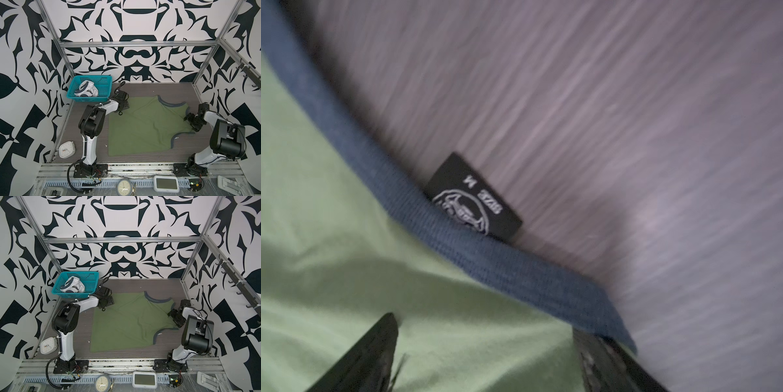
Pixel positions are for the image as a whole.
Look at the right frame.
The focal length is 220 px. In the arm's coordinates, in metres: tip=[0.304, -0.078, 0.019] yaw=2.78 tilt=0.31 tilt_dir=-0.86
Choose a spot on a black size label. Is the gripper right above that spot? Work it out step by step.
Black size label: at (475, 200)
Spot straight below the gripper: (494, 322)
Error right in the picture ≈ -0.010 m
Error up in the picture ≈ 0.050 m
Picture right, in the arm's axes = (cos(yaw), sin(yaw)) = (cos(2.78), sin(2.78)) = (-0.935, 0.354)
Picture up, in the arm's axes = (-sin(yaw), cos(yaw)) = (-0.354, -0.935)
Move = error right · picture right + error up · picture up = -0.010 · (-0.935, 0.354) + 0.050 · (-0.354, -0.935) = (-0.008, -0.050) m
Target = tip + move = (0.304, -0.078) + (-0.008, -0.050) = (0.296, -0.128) m
Distance to move = √((-0.008)² + (-0.050)²) = 0.051 m
Lined up (within 0.02 m)? 0.051 ≥ 0.02, so no
